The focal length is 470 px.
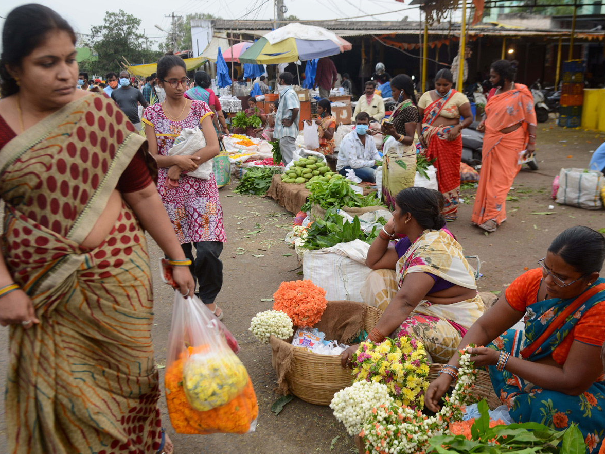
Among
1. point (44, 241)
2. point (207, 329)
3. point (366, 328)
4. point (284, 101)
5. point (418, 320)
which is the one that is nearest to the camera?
point (44, 241)

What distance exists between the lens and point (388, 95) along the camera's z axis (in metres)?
15.1

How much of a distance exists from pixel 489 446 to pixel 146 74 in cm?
2317

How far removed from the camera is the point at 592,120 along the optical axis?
1323cm

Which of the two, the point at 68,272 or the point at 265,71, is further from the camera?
the point at 265,71

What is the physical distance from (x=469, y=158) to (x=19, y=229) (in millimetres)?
8385

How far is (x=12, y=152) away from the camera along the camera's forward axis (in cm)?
157

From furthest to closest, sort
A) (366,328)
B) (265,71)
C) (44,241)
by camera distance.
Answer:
1. (265,71)
2. (366,328)
3. (44,241)

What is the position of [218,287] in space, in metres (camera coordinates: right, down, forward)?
(-0.65, 0.47, 3.63)

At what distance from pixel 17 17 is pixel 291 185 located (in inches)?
226

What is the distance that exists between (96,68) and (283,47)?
1108 inches

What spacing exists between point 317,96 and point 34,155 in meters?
15.0

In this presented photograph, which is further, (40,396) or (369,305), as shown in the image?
(369,305)

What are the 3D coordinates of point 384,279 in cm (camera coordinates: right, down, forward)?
(57, 36, 326)

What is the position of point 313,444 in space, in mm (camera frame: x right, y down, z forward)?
(60, 1168, 2508)

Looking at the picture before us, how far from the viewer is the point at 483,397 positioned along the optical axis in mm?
2516

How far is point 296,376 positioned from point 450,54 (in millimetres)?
21712

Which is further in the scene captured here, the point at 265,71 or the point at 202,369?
the point at 265,71

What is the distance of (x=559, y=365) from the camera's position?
208cm

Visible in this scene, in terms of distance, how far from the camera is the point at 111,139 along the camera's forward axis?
5.85 feet

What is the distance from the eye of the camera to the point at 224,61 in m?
17.4

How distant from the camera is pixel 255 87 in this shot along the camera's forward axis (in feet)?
57.8

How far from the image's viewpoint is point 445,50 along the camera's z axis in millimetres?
21409
